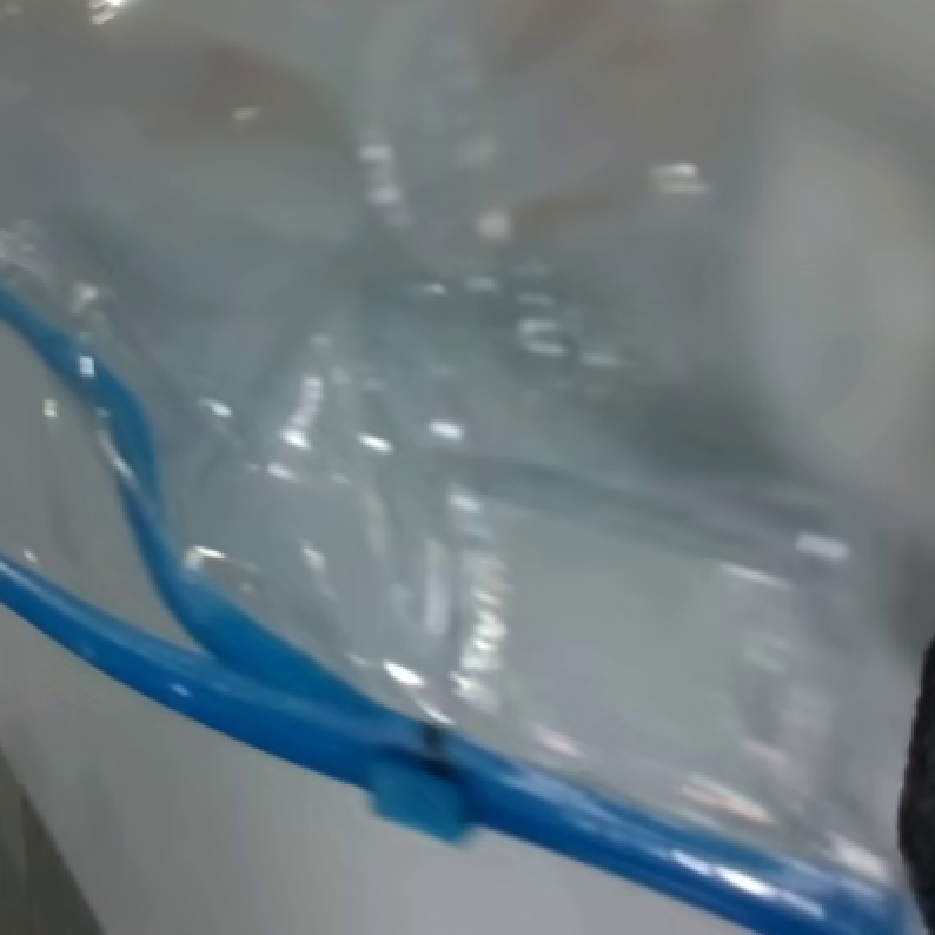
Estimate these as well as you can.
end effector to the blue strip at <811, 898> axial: 1.5 centimetres
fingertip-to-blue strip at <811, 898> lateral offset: 4.3 centimetres to the right
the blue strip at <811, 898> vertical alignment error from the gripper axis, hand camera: 3.0 centimetres down
